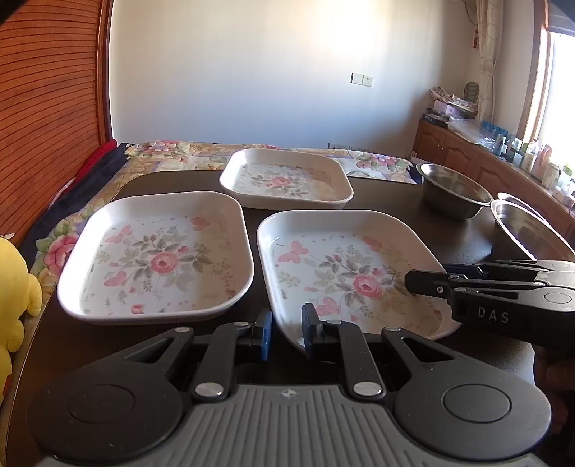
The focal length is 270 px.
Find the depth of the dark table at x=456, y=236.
28.7 centimetres
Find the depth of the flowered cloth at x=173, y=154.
104.6 centimetres
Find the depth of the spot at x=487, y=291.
12.8 centimetres
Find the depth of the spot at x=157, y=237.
22.2 centimetres
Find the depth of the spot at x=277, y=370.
14.4 centimetres
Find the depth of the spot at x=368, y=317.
17.1 centimetres
